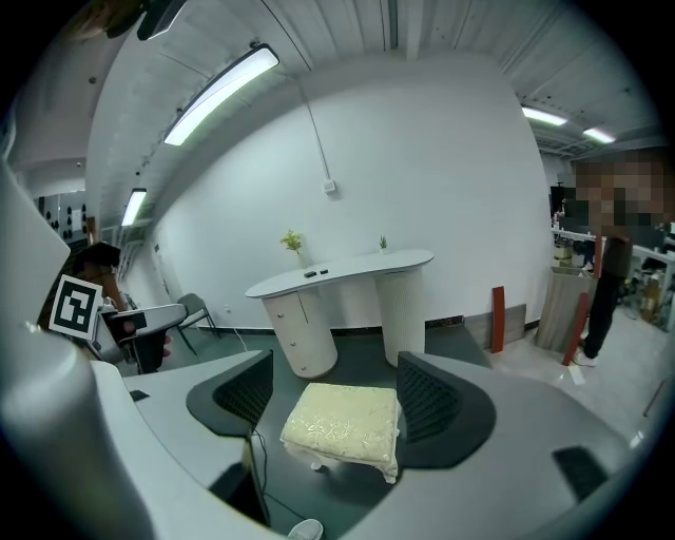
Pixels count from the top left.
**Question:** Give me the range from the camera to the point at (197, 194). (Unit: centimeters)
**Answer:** 147.2 centimeters

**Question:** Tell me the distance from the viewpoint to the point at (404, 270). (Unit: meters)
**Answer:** 0.728 meters

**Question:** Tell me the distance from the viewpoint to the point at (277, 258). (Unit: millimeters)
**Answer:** 1444 millimeters

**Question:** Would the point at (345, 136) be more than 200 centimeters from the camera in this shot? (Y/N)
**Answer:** N

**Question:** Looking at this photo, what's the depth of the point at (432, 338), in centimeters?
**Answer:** 114.3 centimeters

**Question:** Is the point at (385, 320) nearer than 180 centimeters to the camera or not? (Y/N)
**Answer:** Y

